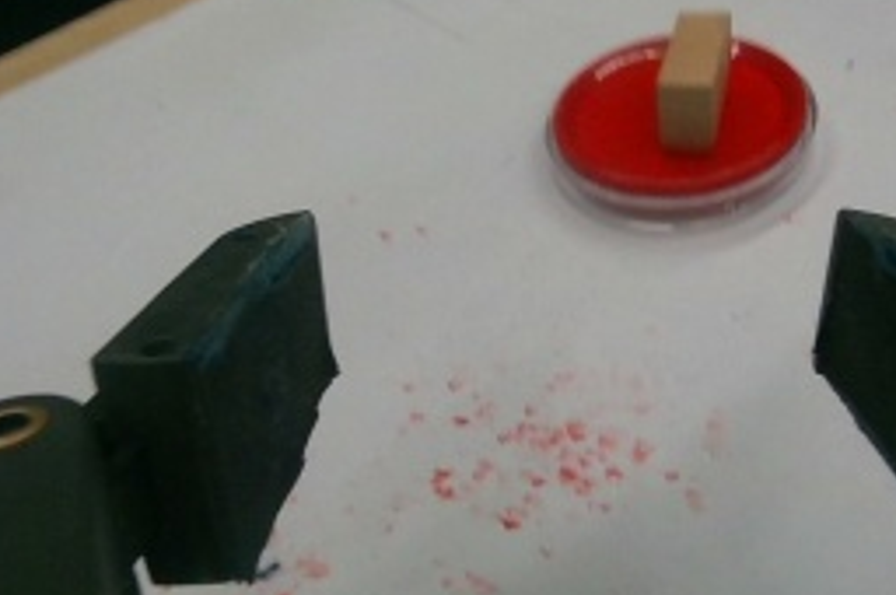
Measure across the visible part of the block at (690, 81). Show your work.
Physical size ≈ 4.1 cm
Edge pixels: (681, 152), (701, 10)
Size in the image = √((701 - 681)² + (152 - 10)²) = 143 px
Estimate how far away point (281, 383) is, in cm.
9.2
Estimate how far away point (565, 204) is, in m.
0.231
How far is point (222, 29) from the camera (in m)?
0.351
